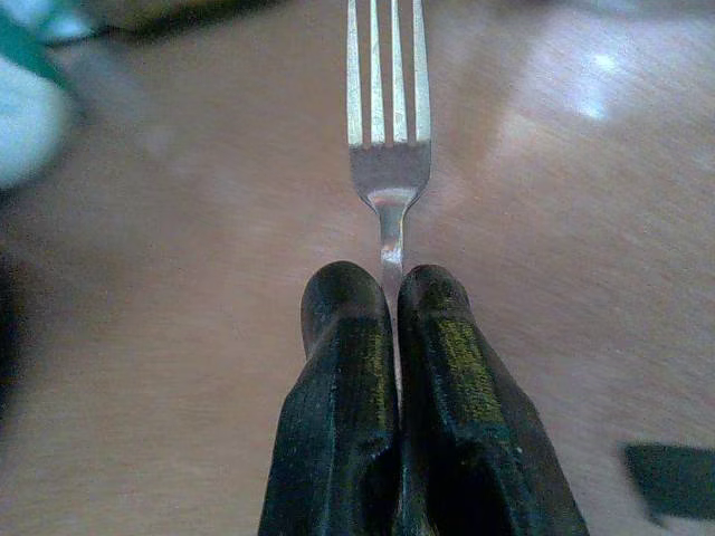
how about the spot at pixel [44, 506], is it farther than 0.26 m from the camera no
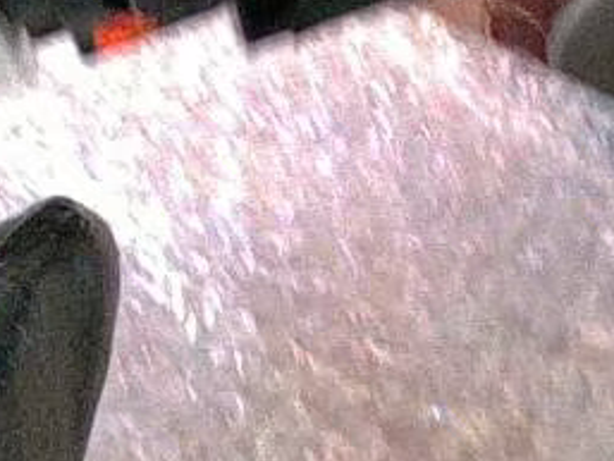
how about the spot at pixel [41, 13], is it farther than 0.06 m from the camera yes
